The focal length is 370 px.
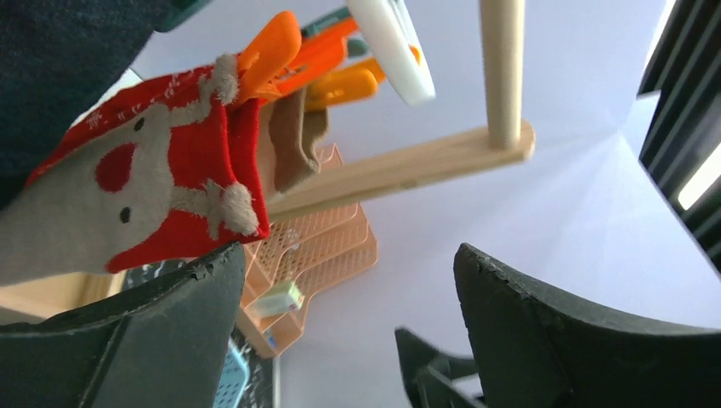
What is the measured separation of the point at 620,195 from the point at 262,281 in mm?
859

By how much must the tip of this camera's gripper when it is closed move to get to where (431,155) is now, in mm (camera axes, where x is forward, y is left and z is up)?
(233, -83, 71)

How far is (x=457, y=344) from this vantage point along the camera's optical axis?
0.841 metres

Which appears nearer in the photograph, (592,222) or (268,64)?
(268,64)

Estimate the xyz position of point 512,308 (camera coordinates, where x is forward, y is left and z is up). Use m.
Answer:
(0.092, -0.040, -0.026)

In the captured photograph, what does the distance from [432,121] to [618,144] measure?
1.629ft

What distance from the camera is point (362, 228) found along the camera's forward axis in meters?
0.998

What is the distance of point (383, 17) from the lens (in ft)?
0.400

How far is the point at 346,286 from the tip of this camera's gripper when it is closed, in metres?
0.875

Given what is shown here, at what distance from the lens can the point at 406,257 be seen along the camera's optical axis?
98.3 centimetres

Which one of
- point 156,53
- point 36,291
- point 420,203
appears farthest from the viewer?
point 420,203

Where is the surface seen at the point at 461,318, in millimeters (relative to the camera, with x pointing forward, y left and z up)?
(865, -254, -262)

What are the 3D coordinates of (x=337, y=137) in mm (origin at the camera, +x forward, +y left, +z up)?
(900, 39, 172)

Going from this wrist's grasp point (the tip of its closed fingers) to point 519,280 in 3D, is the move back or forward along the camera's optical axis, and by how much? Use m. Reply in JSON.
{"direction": "back", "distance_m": 0.049}

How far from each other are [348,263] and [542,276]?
487 millimetres

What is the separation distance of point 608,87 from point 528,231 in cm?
38.2

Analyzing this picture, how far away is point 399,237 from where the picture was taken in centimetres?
101.6

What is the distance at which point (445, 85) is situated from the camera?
0.795 meters

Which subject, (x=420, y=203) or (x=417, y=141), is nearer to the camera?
(x=417, y=141)

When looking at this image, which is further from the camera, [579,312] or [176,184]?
[176,184]

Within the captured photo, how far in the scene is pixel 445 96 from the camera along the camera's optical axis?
0.822 m

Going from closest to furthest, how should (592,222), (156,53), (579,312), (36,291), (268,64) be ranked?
(579,312) < (268,64) < (36,291) < (156,53) < (592,222)

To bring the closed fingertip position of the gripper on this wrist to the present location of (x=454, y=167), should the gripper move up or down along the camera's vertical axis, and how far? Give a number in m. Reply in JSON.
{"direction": "up", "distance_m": 0.057}

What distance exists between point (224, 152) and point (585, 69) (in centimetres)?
91.1

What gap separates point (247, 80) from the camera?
6.08 inches

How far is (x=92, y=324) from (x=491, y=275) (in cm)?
9.7

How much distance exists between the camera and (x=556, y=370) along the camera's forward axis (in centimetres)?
7.3
